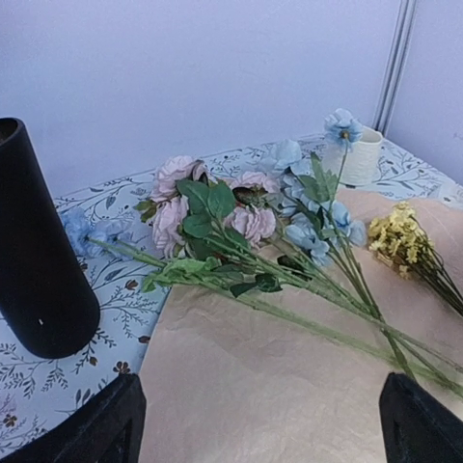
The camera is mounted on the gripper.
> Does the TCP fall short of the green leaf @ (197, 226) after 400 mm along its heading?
Nope
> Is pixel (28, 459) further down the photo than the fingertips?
Yep
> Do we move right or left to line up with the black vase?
Left
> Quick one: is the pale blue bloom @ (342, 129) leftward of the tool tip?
Nope
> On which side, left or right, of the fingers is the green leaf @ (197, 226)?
Left
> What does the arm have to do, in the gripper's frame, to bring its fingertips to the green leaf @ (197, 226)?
Left 64 mm, down 48 mm and forward 223 mm
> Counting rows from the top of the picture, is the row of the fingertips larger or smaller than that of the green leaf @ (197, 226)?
Larger
